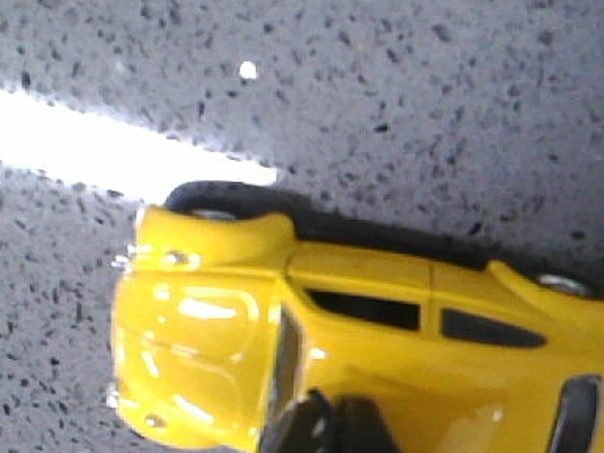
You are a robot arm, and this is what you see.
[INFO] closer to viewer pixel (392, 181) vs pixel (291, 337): pixel (291, 337)
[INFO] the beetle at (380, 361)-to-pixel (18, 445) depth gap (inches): 2
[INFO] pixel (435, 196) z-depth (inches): 6
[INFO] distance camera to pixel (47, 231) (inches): 6
